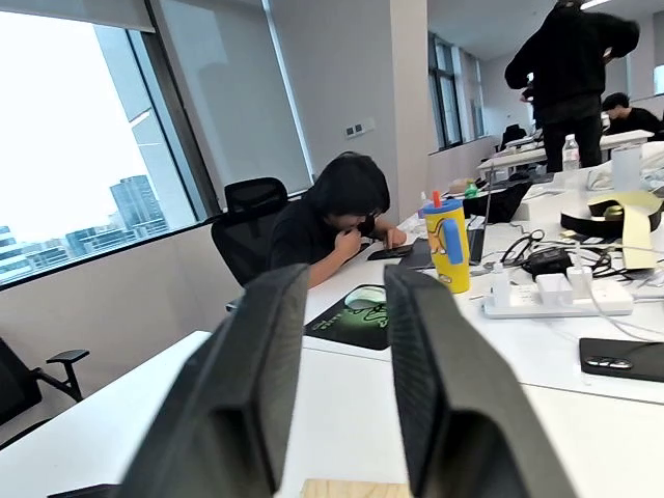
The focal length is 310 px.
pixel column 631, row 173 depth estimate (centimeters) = 106.8
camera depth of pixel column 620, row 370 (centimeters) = 39.4
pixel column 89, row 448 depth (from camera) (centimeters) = 50.5
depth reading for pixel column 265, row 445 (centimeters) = 6.3
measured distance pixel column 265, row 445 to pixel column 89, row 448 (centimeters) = 64.4
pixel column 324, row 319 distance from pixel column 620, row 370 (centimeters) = 54.3
